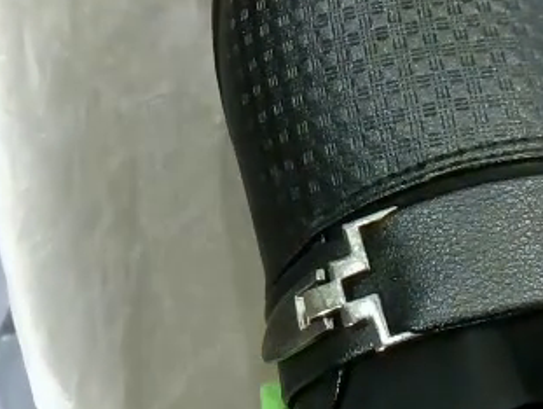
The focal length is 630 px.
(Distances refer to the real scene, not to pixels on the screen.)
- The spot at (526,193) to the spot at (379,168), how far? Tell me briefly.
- Approximately 26 millimeters.
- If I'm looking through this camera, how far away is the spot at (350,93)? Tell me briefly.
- 117 millimeters or so.
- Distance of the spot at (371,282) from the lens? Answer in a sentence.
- It's 106 millimeters away.
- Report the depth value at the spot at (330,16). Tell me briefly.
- Approximately 120 millimeters.
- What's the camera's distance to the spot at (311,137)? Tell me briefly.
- 120 millimeters or so.
